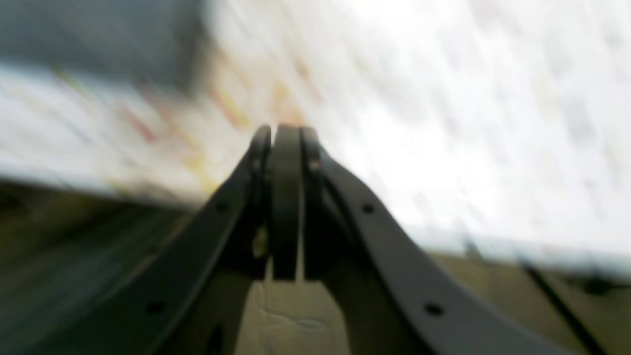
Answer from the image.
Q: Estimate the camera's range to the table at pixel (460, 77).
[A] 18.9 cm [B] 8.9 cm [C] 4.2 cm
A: A
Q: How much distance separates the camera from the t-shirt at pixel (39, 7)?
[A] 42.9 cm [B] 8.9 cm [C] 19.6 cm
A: C
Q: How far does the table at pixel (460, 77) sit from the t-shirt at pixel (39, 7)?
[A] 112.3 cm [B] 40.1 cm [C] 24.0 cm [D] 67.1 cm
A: C
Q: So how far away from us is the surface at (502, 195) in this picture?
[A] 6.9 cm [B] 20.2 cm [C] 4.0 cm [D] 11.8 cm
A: B
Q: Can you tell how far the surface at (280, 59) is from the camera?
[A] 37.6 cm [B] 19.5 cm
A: B
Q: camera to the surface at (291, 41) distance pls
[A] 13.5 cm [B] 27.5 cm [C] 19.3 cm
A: C
